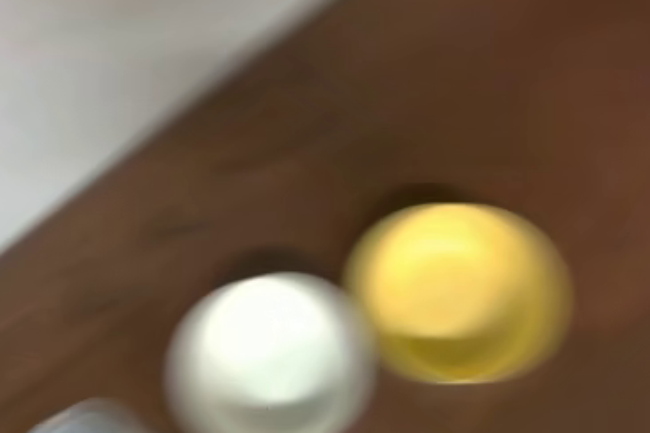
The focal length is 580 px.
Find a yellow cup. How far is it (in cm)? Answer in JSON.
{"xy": [457, 281], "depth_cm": 40.5}
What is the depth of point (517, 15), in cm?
45.1
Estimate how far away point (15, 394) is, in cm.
45.9
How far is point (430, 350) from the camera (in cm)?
39.9
